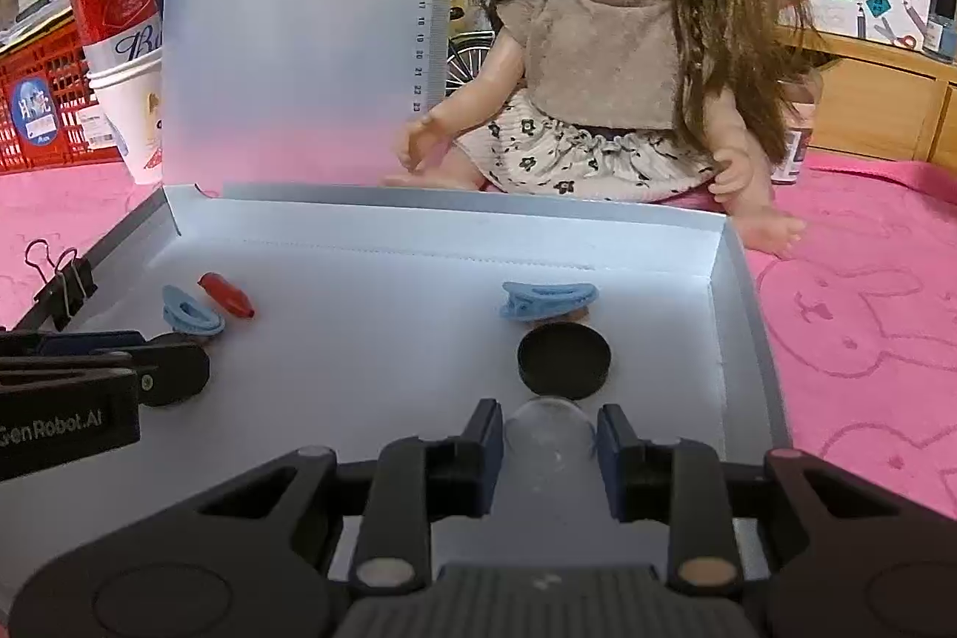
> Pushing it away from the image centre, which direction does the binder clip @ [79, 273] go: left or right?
Left.
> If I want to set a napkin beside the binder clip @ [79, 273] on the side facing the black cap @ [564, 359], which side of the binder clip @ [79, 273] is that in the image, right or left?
Right.
